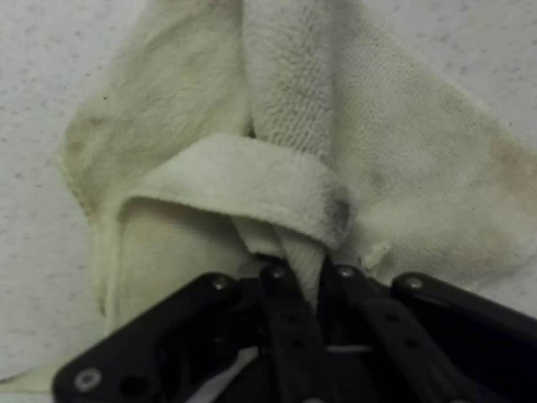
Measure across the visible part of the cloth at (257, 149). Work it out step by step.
Real size ≈ 17.7 cm
Edges: (64, 173), (501, 121)
Apparent size = sqrt((501 - 64)^2 + (173 - 121)^2) = 440 px
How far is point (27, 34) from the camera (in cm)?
16.4
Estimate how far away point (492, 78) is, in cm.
16.7
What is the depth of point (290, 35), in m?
0.135
